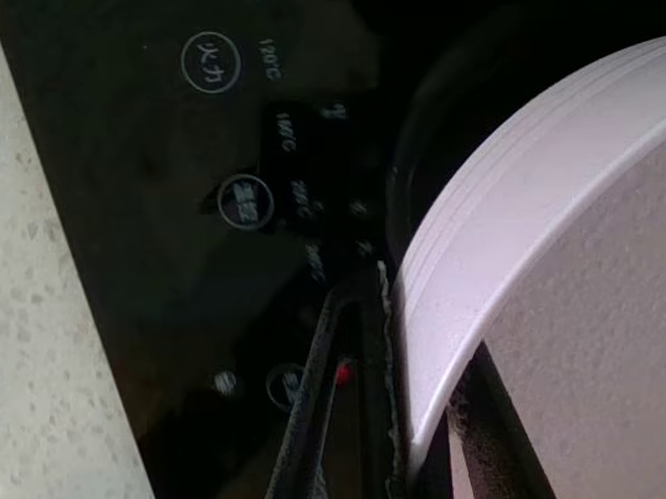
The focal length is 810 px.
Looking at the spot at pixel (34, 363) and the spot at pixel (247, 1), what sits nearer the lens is the spot at pixel (247, 1).
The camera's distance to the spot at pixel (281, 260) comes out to 20 centimeters.
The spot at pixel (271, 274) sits 20 centimeters from the camera.
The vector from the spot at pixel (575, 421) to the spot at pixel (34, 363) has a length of 14 centimeters.
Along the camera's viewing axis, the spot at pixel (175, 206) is 19 centimeters out.
